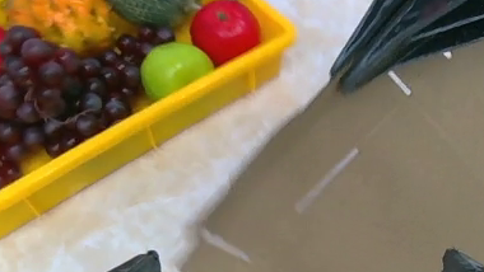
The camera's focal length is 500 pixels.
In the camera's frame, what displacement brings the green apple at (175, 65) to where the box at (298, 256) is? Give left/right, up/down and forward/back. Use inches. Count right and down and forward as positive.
(4.6, 6.5, -6.8)
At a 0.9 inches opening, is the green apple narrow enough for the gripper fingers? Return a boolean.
false
